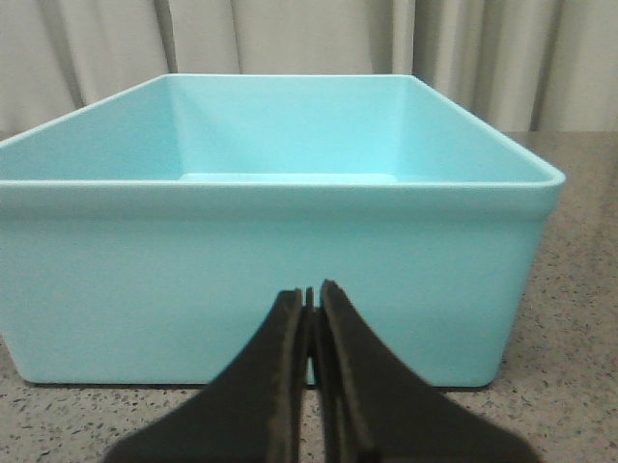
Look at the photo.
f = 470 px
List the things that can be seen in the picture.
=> Light blue container, speckled surface, pale backdrop with vertical lines, dark gripper
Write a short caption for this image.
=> Open turquoise bin on a speckled surface
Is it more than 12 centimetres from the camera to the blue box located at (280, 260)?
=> yes
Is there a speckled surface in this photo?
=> Yes, the surface at the bottom of the photo is speckled.
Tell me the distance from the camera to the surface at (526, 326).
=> about 26.0 centimetres
